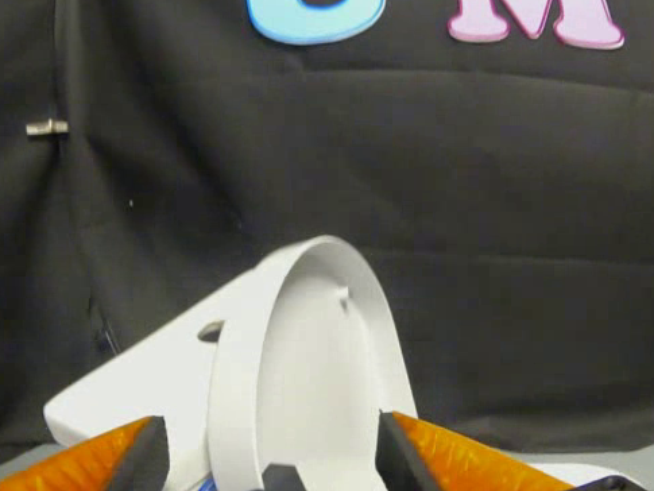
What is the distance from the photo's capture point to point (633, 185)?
0.702 meters

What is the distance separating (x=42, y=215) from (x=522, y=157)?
3.646 ft

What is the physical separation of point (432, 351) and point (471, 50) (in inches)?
27.77

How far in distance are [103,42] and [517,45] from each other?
0.968 meters

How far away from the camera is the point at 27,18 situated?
0.815m

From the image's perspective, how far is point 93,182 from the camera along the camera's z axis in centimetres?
100.9

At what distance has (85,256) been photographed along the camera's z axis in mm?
1071

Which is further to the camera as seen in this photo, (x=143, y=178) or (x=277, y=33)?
(x=143, y=178)

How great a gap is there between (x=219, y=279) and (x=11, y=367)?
65.9 cm

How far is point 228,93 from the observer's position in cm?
85.8

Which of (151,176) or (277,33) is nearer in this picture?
(277,33)

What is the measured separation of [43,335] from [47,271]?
0.685 ft

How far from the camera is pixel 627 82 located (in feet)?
2.128

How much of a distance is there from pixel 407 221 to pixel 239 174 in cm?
36.4

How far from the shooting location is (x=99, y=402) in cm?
24.4

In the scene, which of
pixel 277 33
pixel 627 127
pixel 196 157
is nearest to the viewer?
pixel 627 127

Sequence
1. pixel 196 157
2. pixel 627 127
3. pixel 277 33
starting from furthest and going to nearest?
pixel 196 157 → pixel 277 33 → pixel 627 127

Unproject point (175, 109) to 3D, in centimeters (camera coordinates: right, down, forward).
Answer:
(-33.0, -34.8, 89.9)

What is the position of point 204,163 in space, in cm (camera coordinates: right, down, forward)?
(-26.6, -20.6, 92.6)

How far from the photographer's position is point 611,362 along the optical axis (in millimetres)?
818

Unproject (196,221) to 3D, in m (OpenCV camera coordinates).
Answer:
(-0.296, -0.062, 0.973)

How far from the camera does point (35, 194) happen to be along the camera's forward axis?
934mm

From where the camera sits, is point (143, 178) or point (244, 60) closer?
point (244, 60)
